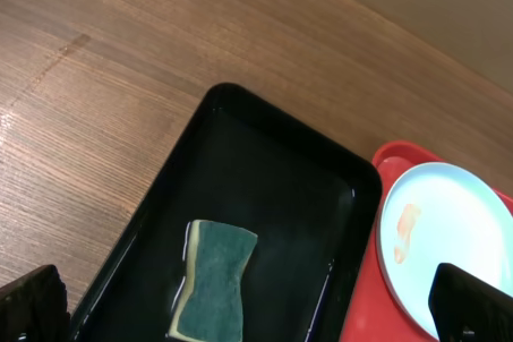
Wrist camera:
Tell me the sideways offset of the green sponge near (x=211, y=282) relative to the end effector.
[A] 1.1 inches to the left
[B] 1.1 inches to the right

A

what's the forward distance to the green sponge near (x=211, y=282) from the fingertips along the approach axis
[A] 21.5 inches
[B] 8.6 inches
[C] 13.6 inches
[D] 5.5 inches

D

how far sideways is the plate near (x=447, y=223) from the tool tip
[A] 8.6 inches to the left
[B] 8.6 inches to the right

B

With a tolerance of 2 inches, is the gripper pointed at the black tray near (x=256, y=174)?
[A] Yes
[B] No

B

How far ahead of your fingertips is the plate near (x=447, y=223), counting only the way the gripper faces?
[A] 4.6 inches
[B] 22.0 inches
[C] 10.0 inches
[D] 2.1 inches

C

